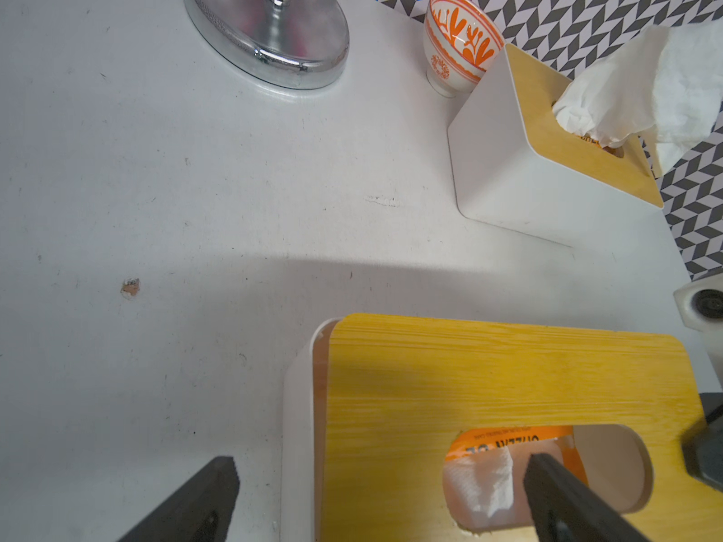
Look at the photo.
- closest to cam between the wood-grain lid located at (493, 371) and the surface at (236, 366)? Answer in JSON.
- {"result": "wood-grain lid located at (493, 371)"}
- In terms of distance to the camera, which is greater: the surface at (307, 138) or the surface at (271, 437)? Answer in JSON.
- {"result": "surface at (307, 138)"}
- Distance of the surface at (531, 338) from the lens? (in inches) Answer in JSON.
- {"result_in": 6}
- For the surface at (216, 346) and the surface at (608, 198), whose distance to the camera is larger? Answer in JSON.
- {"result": "surface at (608, 198)"}
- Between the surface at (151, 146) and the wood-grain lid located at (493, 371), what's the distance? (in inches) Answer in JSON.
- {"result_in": 10}
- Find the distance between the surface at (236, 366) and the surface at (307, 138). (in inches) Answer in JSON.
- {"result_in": 8}
